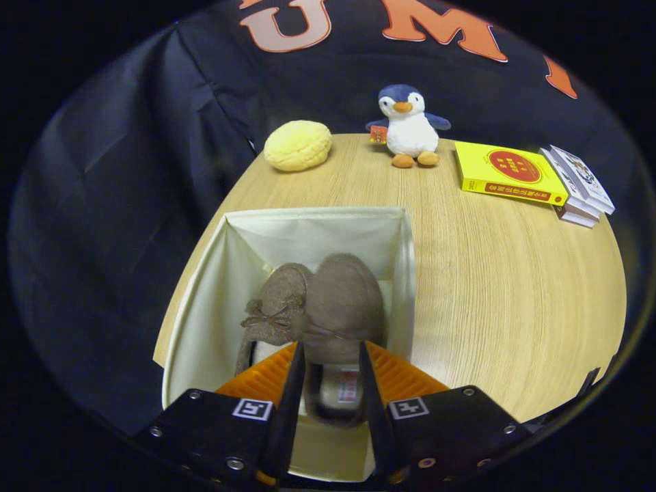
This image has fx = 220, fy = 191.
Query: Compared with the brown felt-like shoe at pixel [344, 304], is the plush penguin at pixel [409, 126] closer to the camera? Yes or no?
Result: No.
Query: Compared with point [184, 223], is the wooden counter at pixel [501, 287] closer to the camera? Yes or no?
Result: Yes.
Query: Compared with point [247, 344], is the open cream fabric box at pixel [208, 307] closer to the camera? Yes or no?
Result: Yes.
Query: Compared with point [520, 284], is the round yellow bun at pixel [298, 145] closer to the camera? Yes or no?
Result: No.
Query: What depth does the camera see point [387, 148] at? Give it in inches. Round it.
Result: It's about 21 in away.
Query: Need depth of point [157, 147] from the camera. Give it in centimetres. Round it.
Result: Looks like 56 cm.
